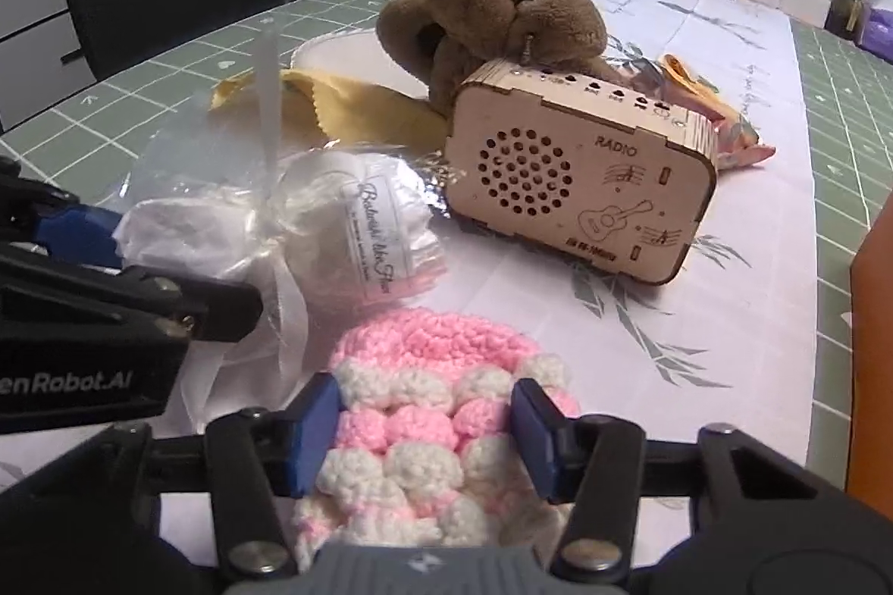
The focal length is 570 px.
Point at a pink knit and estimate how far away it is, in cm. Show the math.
Location: (427, 414)
Edges: (387, 423), (453, 429)
Apparent span = sqrt((453 - 387)**2 + (429 - 423)**2) = 66 px
Physical span ~ 1.7 cm
Depth = focal length * physical span / apparent span = 570 * 1.7 / 66 = 14.7 cm
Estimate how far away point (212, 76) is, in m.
0.375
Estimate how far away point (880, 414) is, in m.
0.169
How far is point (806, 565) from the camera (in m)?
0.046
